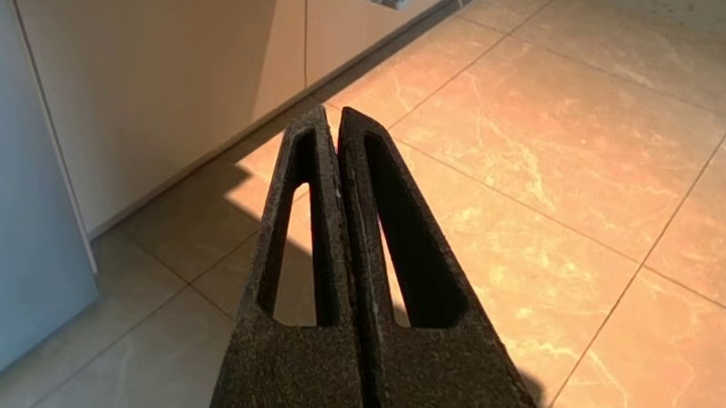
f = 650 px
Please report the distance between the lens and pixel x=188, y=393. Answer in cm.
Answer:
104.6 centimeters
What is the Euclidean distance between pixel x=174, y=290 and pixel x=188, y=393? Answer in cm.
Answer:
20.3 centimeters
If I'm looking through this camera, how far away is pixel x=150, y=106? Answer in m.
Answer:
1.100 meters
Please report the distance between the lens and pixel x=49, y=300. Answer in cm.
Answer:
102.1 centimeters
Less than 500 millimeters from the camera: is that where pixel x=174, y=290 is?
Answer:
no
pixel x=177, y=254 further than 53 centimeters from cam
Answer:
yes
